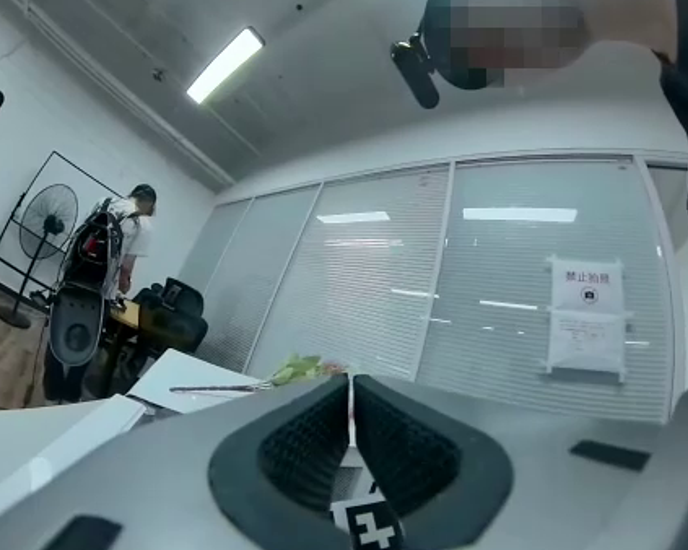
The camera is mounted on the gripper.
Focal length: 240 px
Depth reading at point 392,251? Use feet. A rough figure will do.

5 ft

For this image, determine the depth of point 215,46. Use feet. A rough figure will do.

7 ft

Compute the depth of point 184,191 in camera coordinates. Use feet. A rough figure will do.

11 ft

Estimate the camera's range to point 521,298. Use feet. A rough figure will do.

3 ft

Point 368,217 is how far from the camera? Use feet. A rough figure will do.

6 ft

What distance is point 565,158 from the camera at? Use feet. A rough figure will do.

3 ft

